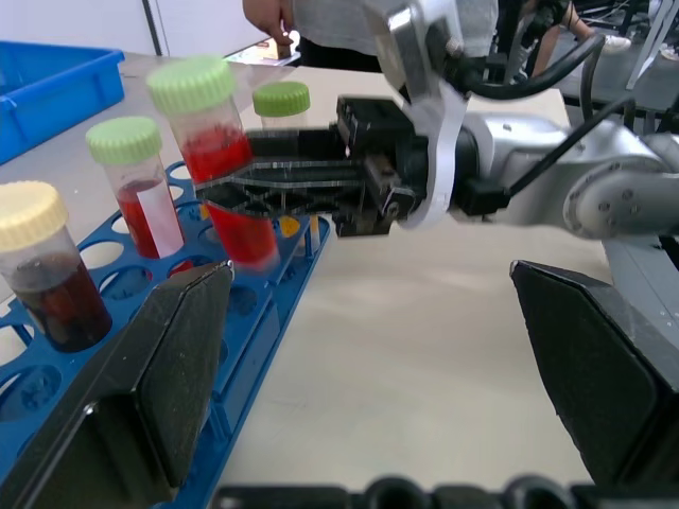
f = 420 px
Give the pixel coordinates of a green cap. x=124, y=140
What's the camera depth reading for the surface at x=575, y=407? 8 cm
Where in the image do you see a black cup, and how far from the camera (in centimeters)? I don't see any black cup in this image.
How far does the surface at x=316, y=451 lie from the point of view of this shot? 20 cm
